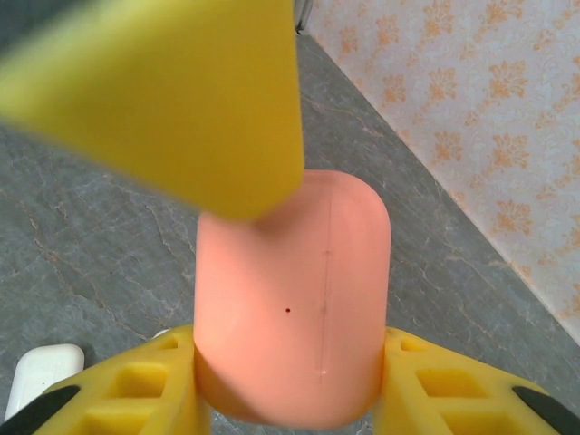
Input: The spot at pixel column 235, row 251 and the spot at pixel column 530, row 36: distance in cm? Tell me briefly.
Output: It comes to 52.2 cm.
Input: Which has the larger depth value, the spot at pixel column 447, row 85 or the spot at pixel column 530, row 36? Tell me briefly.
Output: Probably the spot at pixel column 447, row 85.
Input: The spot at pixel column 98, row 393 — depth in cm? Tell me briefly.
Output: Depth: 6.1 cm.
Input: At what distance from the camera does the spot at pixel column 542, row 103 appear in cm? Tell me briefly.
Output: That's 44.1 cm.
